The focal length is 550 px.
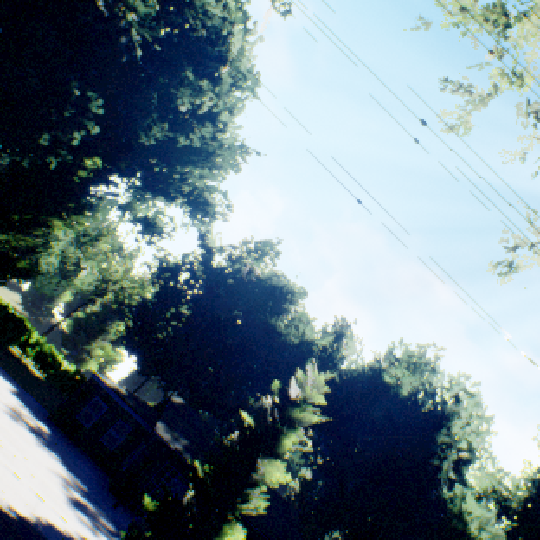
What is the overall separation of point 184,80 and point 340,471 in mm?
30741

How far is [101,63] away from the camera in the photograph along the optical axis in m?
39.5

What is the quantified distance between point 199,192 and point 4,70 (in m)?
20.5

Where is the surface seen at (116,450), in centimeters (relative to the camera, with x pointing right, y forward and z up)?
(-888, 3682, -1057)

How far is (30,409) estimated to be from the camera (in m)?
33.6

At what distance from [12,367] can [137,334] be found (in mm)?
16931

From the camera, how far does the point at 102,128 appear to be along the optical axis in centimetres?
4432

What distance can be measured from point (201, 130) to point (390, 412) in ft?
86.6

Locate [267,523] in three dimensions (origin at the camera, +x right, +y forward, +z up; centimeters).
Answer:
(17, 3339, -1390)

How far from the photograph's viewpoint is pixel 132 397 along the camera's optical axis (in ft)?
129

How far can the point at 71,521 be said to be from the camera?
2027 cm

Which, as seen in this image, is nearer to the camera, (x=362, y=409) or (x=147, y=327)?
(x=362, y=409)

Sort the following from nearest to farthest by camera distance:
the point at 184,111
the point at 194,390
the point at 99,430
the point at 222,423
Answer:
the point at 99,430 < the point at 184,111 < the point at 194,390 < the point at 222,423

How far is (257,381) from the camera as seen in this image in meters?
55.4

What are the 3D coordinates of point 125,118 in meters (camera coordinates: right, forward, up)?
(-10.33, 41.35, 11.34)

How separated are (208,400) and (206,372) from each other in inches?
128

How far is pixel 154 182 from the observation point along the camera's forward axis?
50.8 metres

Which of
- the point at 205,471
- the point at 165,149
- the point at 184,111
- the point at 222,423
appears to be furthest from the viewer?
the point at 222,423

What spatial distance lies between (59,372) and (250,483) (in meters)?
44.2

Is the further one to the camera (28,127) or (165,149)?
(165,149)

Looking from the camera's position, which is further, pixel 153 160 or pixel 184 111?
pixel 153 160

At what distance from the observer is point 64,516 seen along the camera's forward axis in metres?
20.1

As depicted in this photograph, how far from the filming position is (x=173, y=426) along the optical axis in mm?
33677
